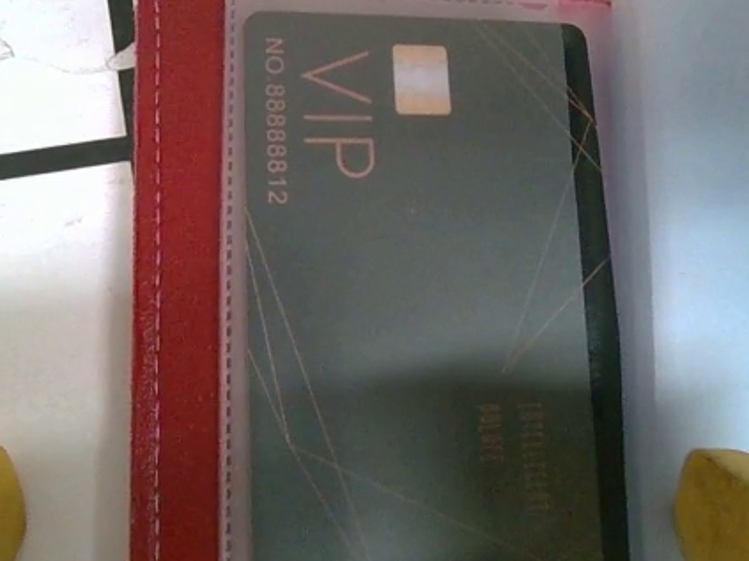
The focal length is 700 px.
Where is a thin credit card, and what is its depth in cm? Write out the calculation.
Position in the image: (434, 395)
Endpoints: (247, 327), (616, 320)
Apparent size = sqrt((616 - 247)^2 + (327 - 320)^2) = 369 px
Real size ≈ 5.3 cm
Depth = focal length * real size / apparent size = 700 * 5.3 / 369 = 10.1 cm
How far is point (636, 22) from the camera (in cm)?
10.9
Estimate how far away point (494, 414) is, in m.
0.10
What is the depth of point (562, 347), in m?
0.10
